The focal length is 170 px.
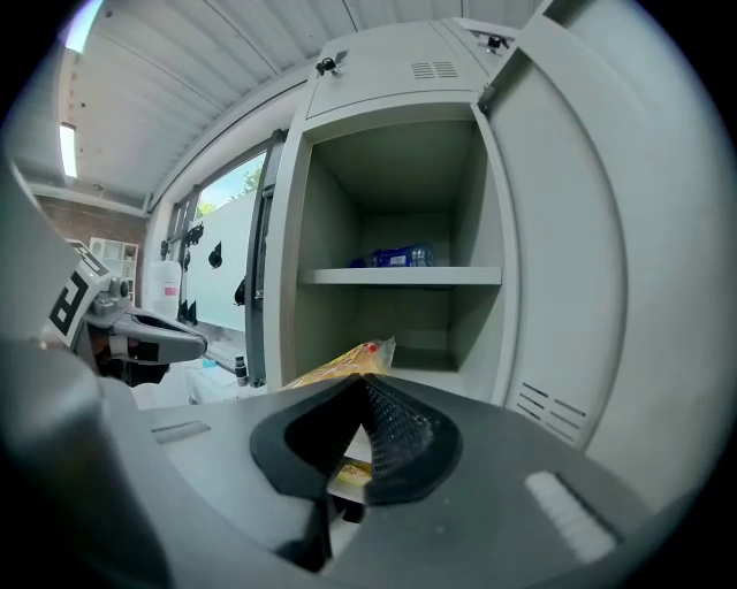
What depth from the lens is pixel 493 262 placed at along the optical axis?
19.8 cm

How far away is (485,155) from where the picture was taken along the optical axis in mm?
178

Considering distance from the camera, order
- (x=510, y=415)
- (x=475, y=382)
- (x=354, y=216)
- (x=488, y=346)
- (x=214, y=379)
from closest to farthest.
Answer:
(x=510, y=415) < (x=488, y=346) < (x=475, y=382) < (x=354, y=216) < (x=214, y=379)

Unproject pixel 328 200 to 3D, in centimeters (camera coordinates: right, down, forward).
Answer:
(-8.1, -19.3, 34.9)

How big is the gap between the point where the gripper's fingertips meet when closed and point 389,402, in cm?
3.6

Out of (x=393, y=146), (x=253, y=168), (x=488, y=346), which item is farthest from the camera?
(x=253, y=168)

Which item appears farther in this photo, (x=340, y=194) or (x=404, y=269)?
(x=340, y=194)

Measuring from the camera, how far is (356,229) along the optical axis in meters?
0.530

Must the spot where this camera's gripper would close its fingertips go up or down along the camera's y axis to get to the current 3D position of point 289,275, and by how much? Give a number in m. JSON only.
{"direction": "up", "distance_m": 0.071}

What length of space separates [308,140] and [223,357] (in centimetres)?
200.2

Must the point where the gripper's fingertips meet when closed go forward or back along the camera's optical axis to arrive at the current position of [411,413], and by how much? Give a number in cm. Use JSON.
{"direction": "back", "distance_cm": 4.6}

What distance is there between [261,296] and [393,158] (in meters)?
1.149

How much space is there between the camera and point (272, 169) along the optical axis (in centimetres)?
114.7

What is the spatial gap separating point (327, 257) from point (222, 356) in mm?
1873

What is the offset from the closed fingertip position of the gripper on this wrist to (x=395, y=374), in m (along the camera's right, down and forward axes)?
(0.072, 0.136, 0.256)

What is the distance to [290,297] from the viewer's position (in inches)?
8.40

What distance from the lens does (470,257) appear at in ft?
0.997

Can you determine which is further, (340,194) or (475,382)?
(340,194)

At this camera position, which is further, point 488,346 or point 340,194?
point 340,194

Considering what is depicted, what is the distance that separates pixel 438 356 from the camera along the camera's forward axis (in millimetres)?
470

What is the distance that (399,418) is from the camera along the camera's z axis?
6.8 cm

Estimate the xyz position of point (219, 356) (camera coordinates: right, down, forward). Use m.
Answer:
(-1.507, 0.681, 1.412)

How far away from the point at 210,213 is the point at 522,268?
250.6 centimetres

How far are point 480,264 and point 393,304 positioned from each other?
34.5 centimetres

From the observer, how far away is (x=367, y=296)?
1.948ft

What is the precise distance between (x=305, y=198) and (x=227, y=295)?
1.534 metres

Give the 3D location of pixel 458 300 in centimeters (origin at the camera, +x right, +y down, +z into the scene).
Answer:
(22.6, 2.7, 39.5)
